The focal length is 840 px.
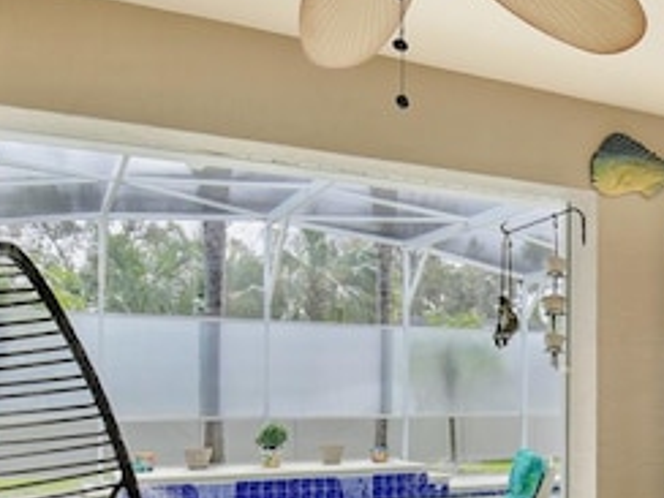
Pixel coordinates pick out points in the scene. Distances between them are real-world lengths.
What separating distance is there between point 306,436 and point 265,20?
5.91 metres

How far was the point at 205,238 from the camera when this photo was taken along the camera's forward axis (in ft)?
27.5

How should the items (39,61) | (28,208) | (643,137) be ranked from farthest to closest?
(28,208) → (643,137) → (39,61)

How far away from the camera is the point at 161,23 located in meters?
2.93

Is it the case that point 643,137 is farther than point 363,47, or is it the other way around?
point 643,137

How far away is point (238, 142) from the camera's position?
2.96m

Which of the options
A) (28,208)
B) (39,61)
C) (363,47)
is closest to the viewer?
(363,47)

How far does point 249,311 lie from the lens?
8.39 m

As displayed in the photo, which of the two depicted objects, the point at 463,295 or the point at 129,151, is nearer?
the point at 129,151

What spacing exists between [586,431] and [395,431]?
5372 millimetres

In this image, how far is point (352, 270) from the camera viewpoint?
8706mm

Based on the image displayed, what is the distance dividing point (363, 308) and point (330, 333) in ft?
1.39

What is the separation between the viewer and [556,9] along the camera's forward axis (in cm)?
163

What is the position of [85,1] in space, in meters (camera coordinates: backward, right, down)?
(-2.87, -0.69, -0.71)

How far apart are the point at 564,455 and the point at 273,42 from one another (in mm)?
1887

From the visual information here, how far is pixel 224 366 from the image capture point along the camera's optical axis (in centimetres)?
818

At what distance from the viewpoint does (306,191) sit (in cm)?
759

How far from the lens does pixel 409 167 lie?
3.12 meters

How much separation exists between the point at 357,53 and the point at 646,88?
1.62 meters

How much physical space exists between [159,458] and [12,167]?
2605mm

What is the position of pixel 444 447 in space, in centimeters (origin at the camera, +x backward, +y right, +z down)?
(-858, 116, 207)

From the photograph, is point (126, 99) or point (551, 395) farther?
point (551, 395)

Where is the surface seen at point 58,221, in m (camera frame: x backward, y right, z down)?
(-7.80, -2.17, -0.16)
